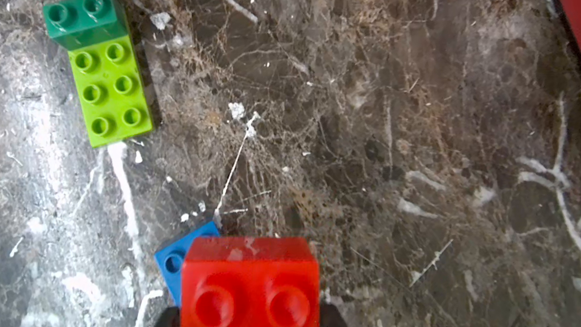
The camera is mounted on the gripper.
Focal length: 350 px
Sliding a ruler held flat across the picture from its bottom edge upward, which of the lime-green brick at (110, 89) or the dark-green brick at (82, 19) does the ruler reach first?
the lime-green brick
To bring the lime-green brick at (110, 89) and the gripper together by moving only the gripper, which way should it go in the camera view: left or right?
left
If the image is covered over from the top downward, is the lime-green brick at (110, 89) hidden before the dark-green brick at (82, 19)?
no
